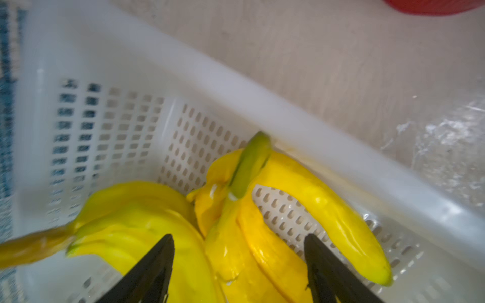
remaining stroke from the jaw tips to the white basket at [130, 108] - 10.5 cm.
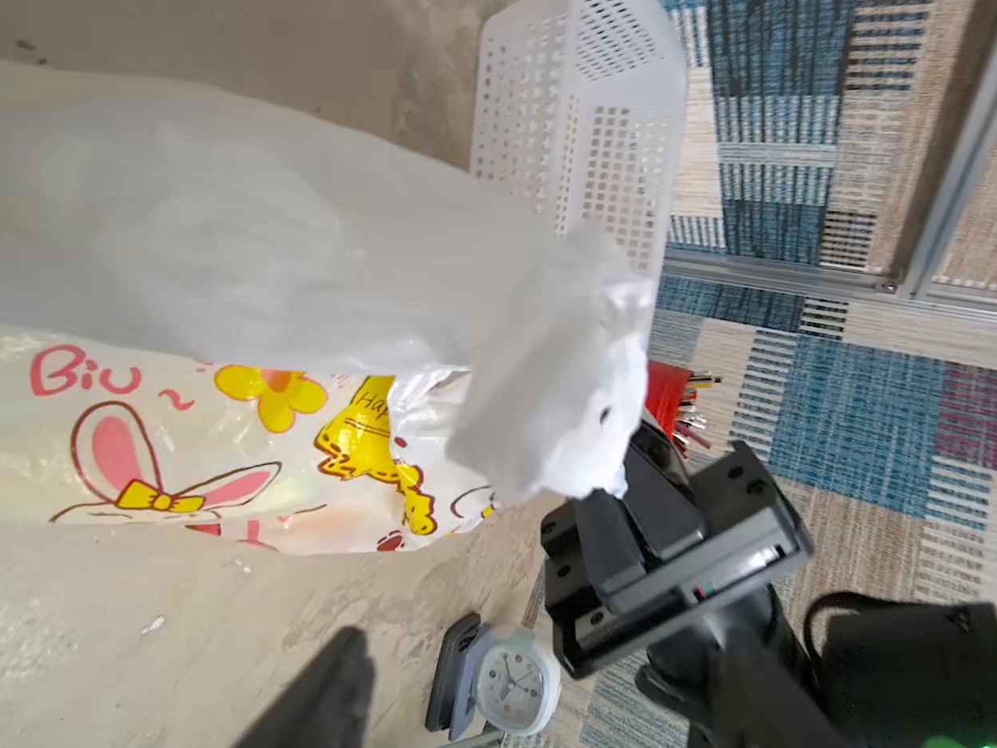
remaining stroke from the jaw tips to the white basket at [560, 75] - 32.8 cm.
